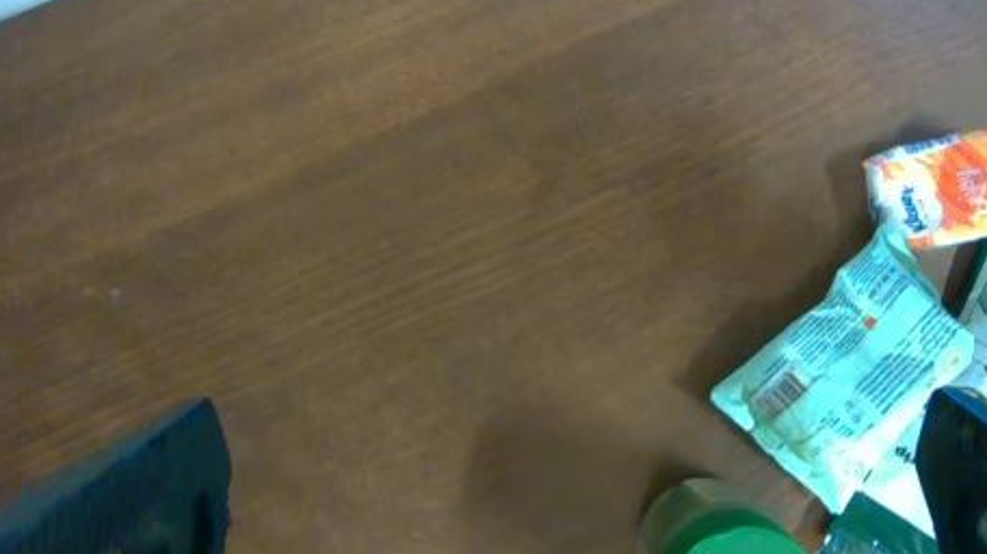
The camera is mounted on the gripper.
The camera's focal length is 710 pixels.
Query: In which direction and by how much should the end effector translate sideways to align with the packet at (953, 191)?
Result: 19.4 centimetres to the right.
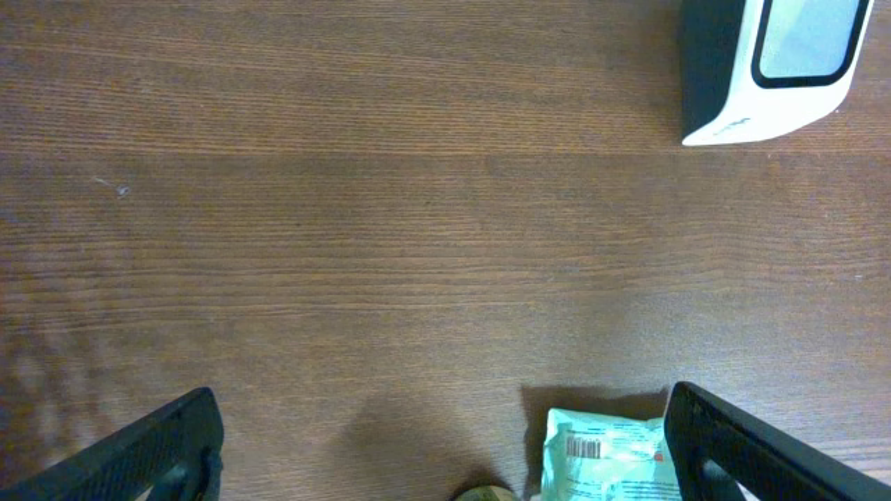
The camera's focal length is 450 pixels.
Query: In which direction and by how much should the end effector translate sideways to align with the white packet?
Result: 11.0 centimetres to the right.
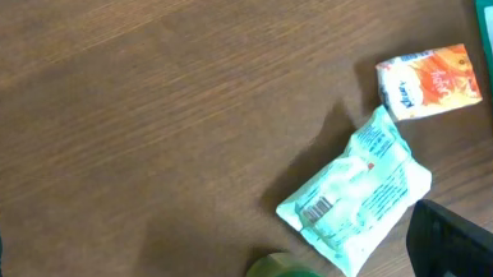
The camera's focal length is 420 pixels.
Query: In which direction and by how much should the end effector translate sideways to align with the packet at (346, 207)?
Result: 11.5 centimetres to the right.
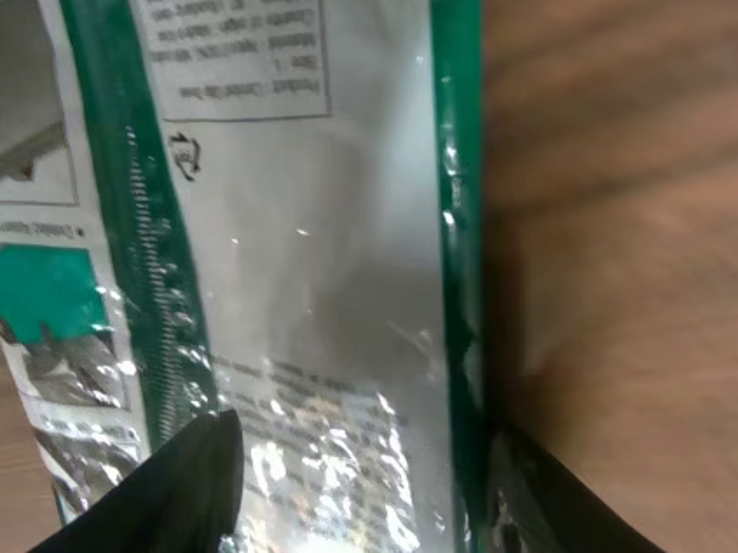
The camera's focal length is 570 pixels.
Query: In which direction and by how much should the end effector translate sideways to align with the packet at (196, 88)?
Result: 2.4 centimetres to the left.
